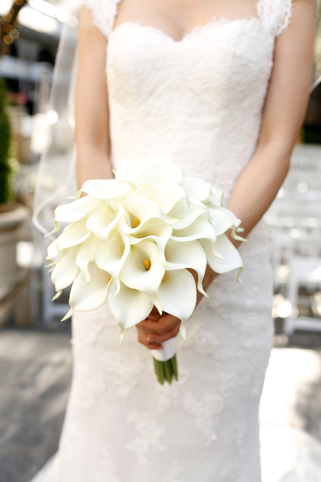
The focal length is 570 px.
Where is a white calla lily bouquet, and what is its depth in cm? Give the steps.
Pixel: (143, 246)
Opposite edges: (54, 298), (222, 198)
Span in the image = sqrt((222 - 54)**2 + (298 - 198)**2) = 196 px
True span ~ 28.0 cm
Distance = focal length * true span / span in the image = 570 * 28.0 / 196 = 81.4 cm
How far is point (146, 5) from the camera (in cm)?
107.9
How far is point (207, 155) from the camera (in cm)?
109.4
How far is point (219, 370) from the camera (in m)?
1.112
